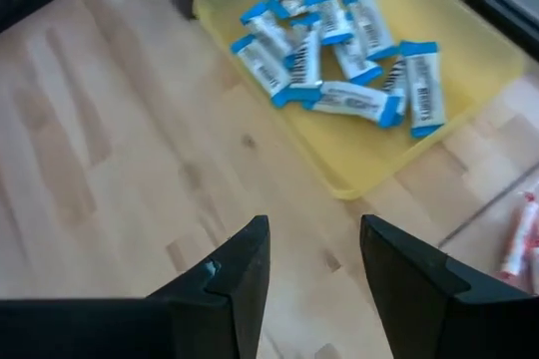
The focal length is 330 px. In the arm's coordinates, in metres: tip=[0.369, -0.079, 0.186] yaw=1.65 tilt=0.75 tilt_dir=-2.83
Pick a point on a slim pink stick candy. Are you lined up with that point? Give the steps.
Slim pink stick candy: at (512, 262)
Where the gripper would land if lowered vertically: (349, 274)
Gap right in the image ~ 0.127 m
Gap up in the image ~ 0.005 m
Image right, in the arm's axes = (cos(yaw), sin(yaw)) = (cos(1.65), sin(1.65)) = (-0.079, 0.997)
Image up, in the arm's axes = (-sin(yaw), cos(yaw)) = (-0.997, -0.079)
Move = gap right * image right + gap up * image up = 0.127 * (-0.079, 0.997) + 0.005 * (-0.997, -0.079) = (-0.015, 0.126) m
Goal = tip + move = (0.369, -0.079) + (-0.015, 0.126) = (0.354, 0.047) m
Length of the move = sqrt((-0.015)**2 + 0.126**2) = 0.127 m
Lined up (within 0.02 m)? 0.127 >= 0.02, so no
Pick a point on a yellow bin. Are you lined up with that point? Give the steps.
Yellow bin: at (357, 153)
Where the gripper would land if lowered vertically: (349, 274)
Gap right in the image ~ 0.014 m
Gap up in the image ~ 0.111 m
Image right, in the arm's axes = (cos(yaw), sin(yaw)) = (cos(1.65), sin(1.65)) = (-0.079, 0.997)
Image up, in the arm's axes = (-sin(yaw), cos(yaw)) = (-0.997, -0.079)
Move = gap right * image right + gap up * image up = 0.014 * (-0.079, 0.997) + 0.111 * (-0.997, -0.079) = (-0.112, 0.005) m
Goal = tip + move = (0.369, -0.079) + (-0.112, 0.005) = (0.257, -0.074) m
Length of the move = sqrt((-0.112)**2 + 0.005**2) = 0.112 m
Lined up (within 0.02 m)? 0.112 >= 0.02, so no
